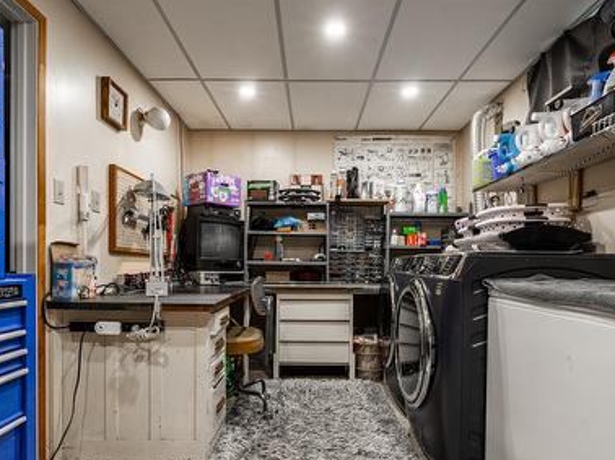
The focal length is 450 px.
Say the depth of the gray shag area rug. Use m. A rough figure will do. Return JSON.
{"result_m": 2.6}

